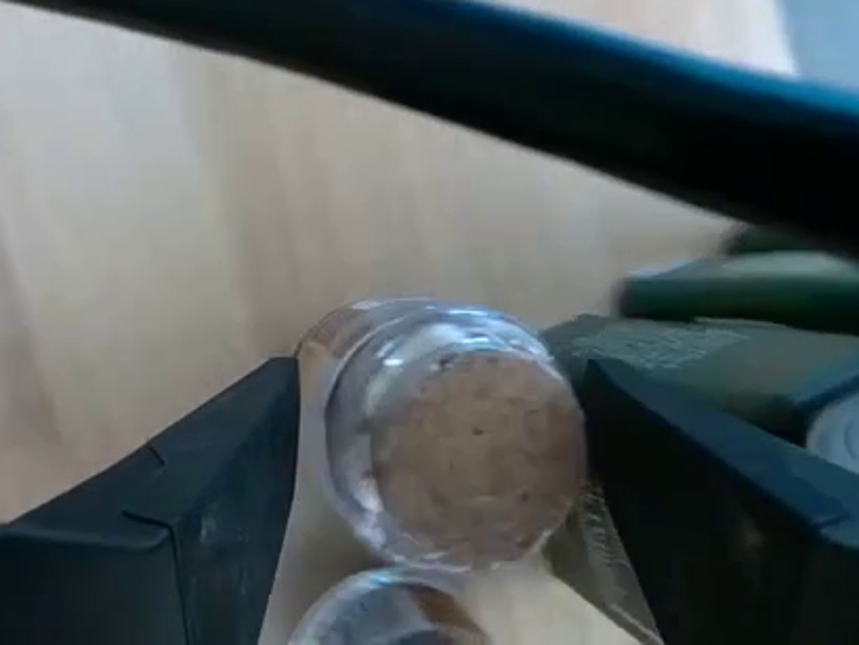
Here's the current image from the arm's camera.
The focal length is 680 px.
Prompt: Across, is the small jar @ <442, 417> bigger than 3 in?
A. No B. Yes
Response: A

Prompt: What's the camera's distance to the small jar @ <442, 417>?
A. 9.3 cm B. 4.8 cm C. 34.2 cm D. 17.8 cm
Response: A

